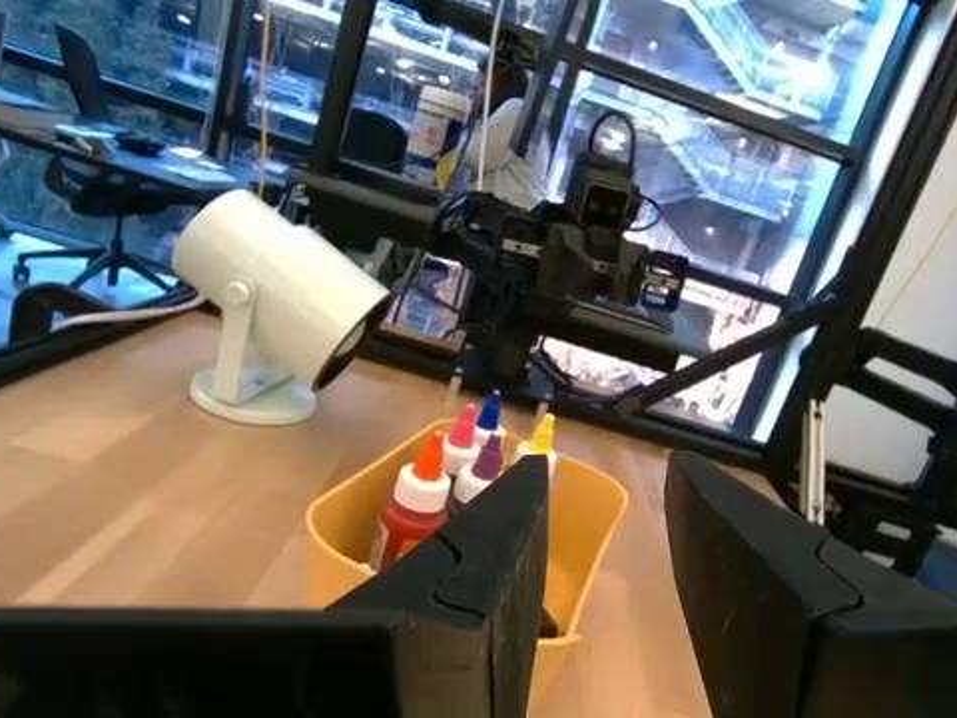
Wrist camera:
Quick one: lateral offset from the jaws to the bottle located at [411, 517]? Round it. -> Left: 0.08 m.
If the gripper moves 0.32 m in the direction it points, is it still short of the bottle located at [411, 517], or not? Answer yes or no. -> No.
For the bottle located at [411, 517], give the up-or-down offset from the gripper's boresight in the wrist image. Round it. -> Down: 0.13 m.
